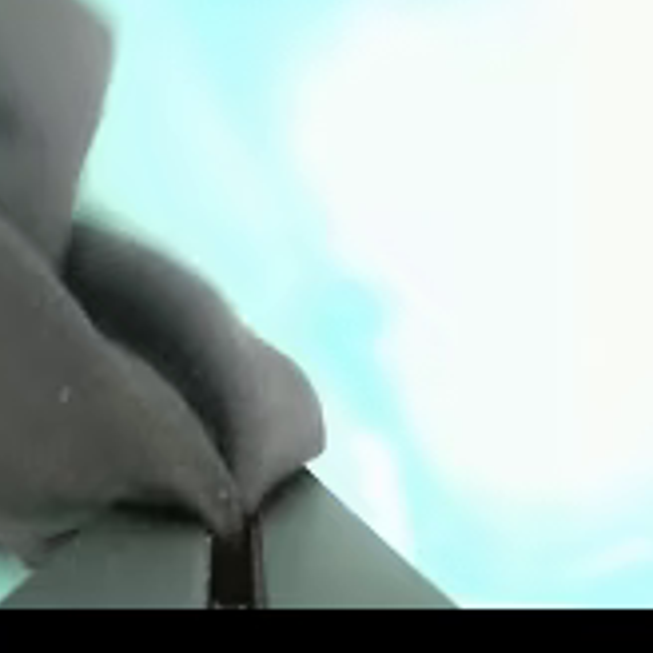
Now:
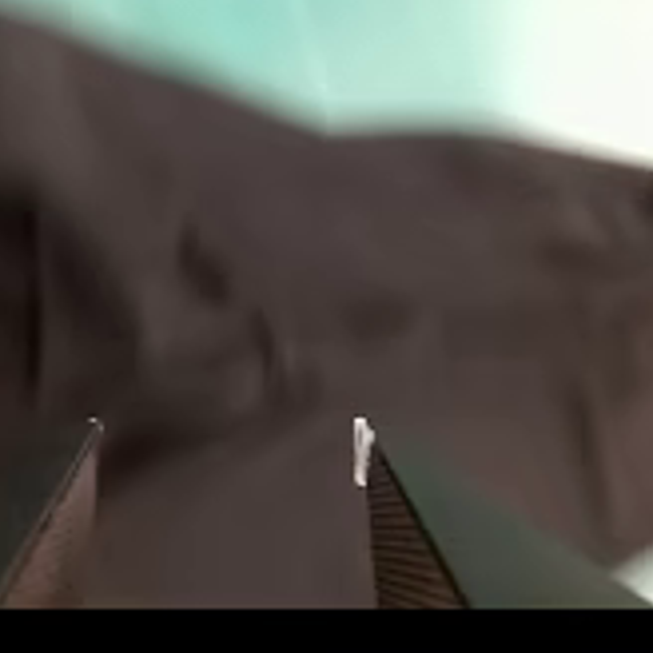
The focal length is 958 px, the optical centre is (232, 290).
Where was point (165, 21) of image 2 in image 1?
out of view
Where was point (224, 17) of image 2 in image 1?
out of view
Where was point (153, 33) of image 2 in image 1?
out of view
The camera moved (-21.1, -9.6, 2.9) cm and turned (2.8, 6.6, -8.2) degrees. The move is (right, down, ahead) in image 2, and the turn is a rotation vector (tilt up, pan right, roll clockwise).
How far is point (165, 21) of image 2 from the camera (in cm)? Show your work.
In image 1: out of view, so can't triangulate
Depth by eye ≈ 38.1 cm
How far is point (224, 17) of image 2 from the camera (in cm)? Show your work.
In image 1: out of view, so can't triangulate
Depth by eye ≈ 39.6 cm
